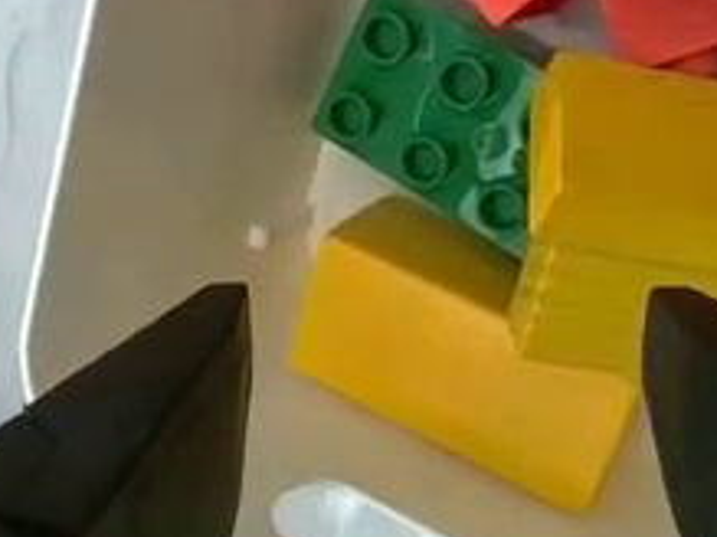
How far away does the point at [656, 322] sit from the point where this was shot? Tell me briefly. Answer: Seen from the camera, the point at [656, 322] lies at a depth of 105 mm.
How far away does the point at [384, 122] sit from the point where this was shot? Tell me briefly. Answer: Seen from the camera, the point at [384, 122] lies at a depth of 194 mm.
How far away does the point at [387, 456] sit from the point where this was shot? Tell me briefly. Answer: Seen from the camera, the point at [387, 456] lies at a depth of 193 mm.
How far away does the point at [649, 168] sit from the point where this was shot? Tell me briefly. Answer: Seen from the camera, the point at [649, 168] lies at a depth of 148 mm.
